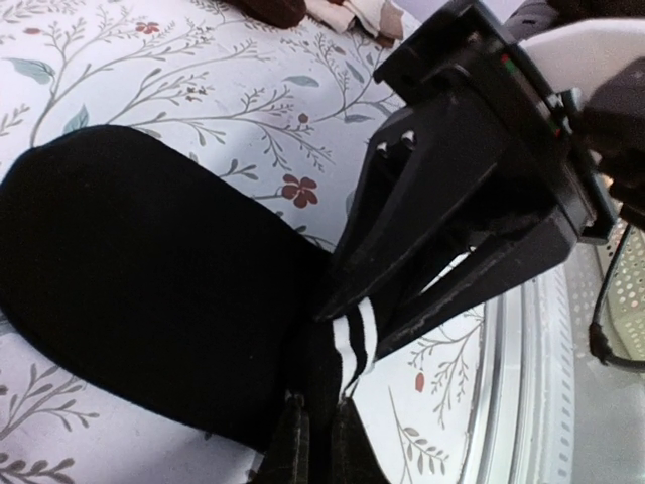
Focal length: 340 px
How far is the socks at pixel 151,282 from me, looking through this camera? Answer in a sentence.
Relative to the camera, the socks at pixel 151,282 sits at a depth of 0.088m.
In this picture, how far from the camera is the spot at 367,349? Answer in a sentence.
The spot at 367,349 lies at roughly 0.100m from the camera.
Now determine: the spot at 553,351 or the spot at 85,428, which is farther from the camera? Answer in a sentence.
Between the spot at 553,351 and the spot at 85,428, the object deeper in the scene is the spot at 553,351.
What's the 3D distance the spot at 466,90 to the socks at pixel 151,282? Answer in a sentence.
The distance from the spot at 466,90 to the socks at pixel 151,282 is 0.099m.
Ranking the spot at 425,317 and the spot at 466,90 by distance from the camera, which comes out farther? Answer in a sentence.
When the spot at 425,317 and the spot at 466,90 are compared by camera distance, the farther is the spot at 425,317.
